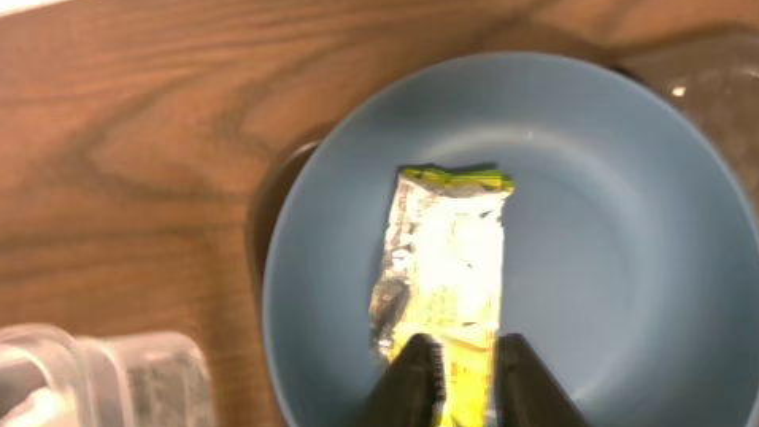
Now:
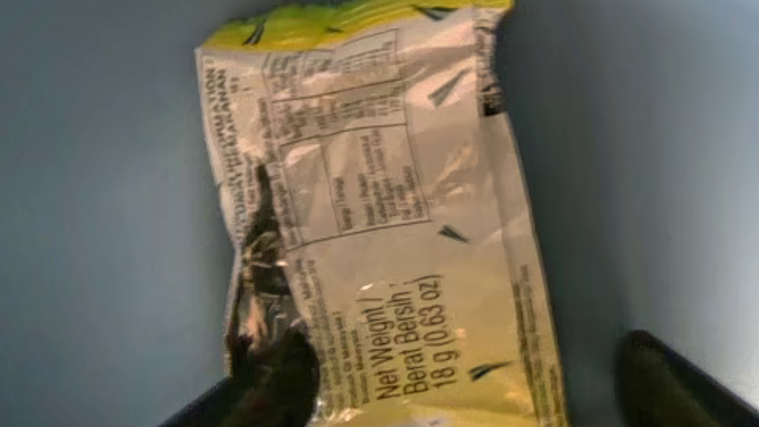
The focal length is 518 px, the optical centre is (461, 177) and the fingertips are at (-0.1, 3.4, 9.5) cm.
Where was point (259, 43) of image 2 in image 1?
[421, 178]
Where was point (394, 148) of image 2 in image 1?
[459, 229]
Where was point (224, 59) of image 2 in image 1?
[409, 181]
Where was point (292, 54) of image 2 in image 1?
[435, 187]
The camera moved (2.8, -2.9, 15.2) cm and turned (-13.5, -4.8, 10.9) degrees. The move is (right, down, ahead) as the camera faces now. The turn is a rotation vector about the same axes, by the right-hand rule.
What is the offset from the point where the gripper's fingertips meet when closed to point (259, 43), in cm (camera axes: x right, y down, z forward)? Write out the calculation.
Same point in image 1: (421, 178)
Lens distortion: small
Without the rotation = (421, 178) rotated by (13.5, 4.8, -10.9) degrees = (453, 58)
Shift in x = 453 - 259 = 194 px
Pixels from centre = 453 - 461 = -8 px
Depth = (focal length × move right - pixels from centre × move ahead) / shift = (518 × 2.8 - (-8) × 15.2) / 194 = (1450.4 - (-121.6)) / 194 = 1572 / 194 = 8.1 cm
Right of the camera = (x - centre x) × depth / focal length = (259 - 461) × 8.1 / 518 = -3.2 cm
Down from the camera = (y - centre y) × depth / focal length = (43 - 177) × 8.1 / 518 = -2.1 cm
From the fingertips = (right, down, depth) - fingertips = (-3.2, -2.1, 8.1) - (-0.1, 3.4, 9.5) = (-3.1, -5.5, -1.4) cm
Is that point where the fingertips would close? no
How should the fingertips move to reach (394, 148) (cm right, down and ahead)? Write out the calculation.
Same point in image 1: (459, 229)
Lens distortion: small
Without the rotation = (459, 229) rotated by (13.5, 4.8, -10.9) degrees = (501, 102)
Shift in x = 501 - 394 = 107 px
Pixels from centre = 501 - 461 = 40 px
Depth = (focal length × move right - pixels from centre × move ahead) / shift = (518 × 2.8 - 40 × 15.2) / 107 = (1450.4 - 608) / 107 = 842.4 / 107 = 7.9 cm
Right of the camera = (x - centre x) × depth / focal length = (394 - 461) × 7.9 / 518 = -1.0 cm
Down from the camera = (y - centre y) × depth / focal length = (148 - 177) × 7.9 / 518 = -0.4 cm
From the fingertips = (right, down, depth) - fingertips = (-1.0, -0.4, 7.9) - (-0.1, 3.4, 9.5) = (-0.9, -3.8, -1.6) cm
Is that point where the fingertips would close? no
